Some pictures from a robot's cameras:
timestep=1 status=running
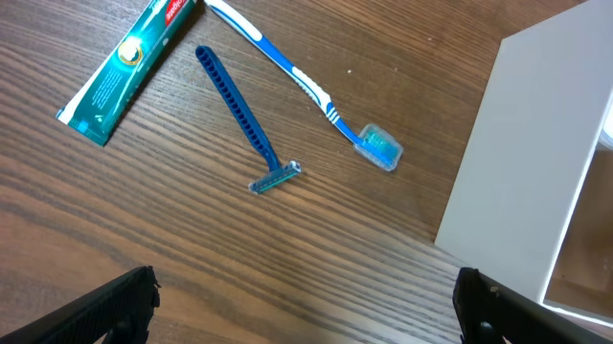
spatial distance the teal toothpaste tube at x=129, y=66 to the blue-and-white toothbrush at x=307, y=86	0.122 meters
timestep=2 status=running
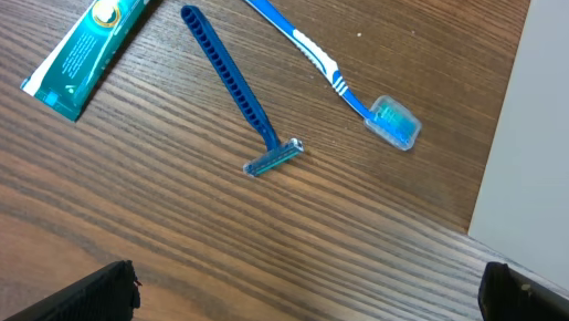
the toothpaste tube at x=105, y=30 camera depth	0.217 meters
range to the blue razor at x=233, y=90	0.232 meters
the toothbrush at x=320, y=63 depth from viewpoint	0.230 meters
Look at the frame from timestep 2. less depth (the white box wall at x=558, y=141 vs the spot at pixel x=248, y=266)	the white box wall at x=558, y=141
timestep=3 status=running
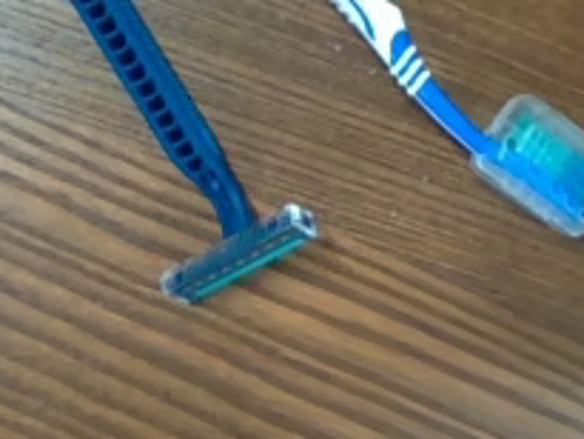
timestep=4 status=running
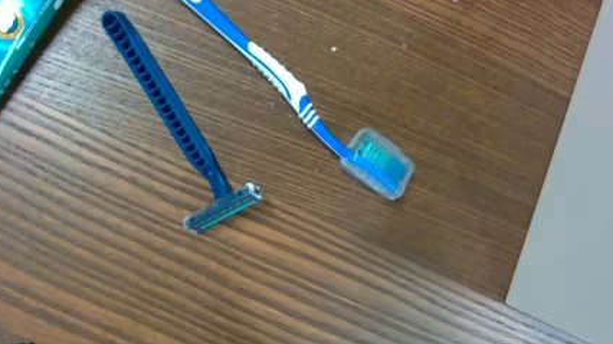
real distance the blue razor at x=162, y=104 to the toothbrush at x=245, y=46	0.049 meters
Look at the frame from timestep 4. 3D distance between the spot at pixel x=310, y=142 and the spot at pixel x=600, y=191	0.141 meters
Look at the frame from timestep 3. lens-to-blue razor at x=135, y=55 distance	0.233 meters
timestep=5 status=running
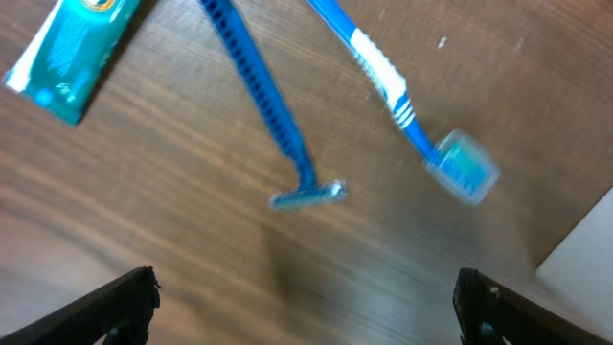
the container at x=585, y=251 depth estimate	0.187 meters
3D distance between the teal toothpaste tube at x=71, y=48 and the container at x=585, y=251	0.300 meters
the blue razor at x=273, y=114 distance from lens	0.157 meters
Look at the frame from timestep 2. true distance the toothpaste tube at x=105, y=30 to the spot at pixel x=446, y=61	0.222 meters
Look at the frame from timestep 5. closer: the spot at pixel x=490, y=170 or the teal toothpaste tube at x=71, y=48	the teal toothpaste tube at x=71, y=48
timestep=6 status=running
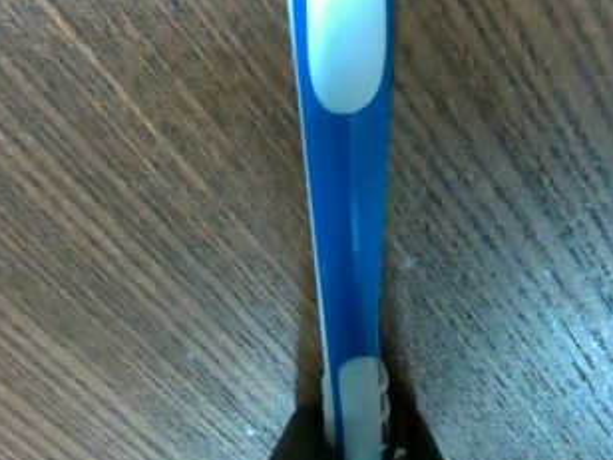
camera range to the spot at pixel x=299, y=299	0.089 meters
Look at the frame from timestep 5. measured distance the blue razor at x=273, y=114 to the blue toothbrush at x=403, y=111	0.064 meters
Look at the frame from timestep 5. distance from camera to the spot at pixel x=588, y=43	0.152 meters
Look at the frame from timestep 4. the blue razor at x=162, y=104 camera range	0.228 meters
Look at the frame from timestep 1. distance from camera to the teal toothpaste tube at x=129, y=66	0.210 meters
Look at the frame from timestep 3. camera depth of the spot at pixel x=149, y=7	0.238 meters
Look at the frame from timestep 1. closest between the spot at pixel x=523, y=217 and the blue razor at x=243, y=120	the spot at pixel x=523, y=217
